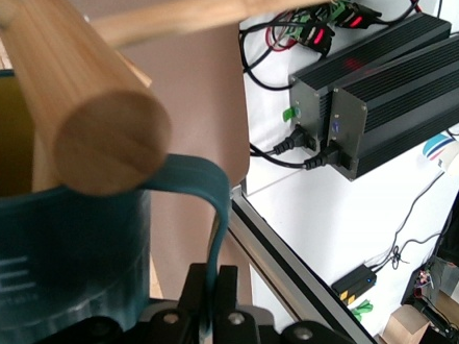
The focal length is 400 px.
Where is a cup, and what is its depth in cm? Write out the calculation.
Pixel: (454, 155)
Edges: (441, 167), (453, 140)
Size in the image = sqrt((453 - 441)^2 + (167 - 140)^2) = 30 px
Actual size: about 5.8 cm
Depth = focal length * actual size / size in the image = 400 * 5.8 / 30 = 77.3 cm
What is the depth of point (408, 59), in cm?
51.2
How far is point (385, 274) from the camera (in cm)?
114.4
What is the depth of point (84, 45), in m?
0.107
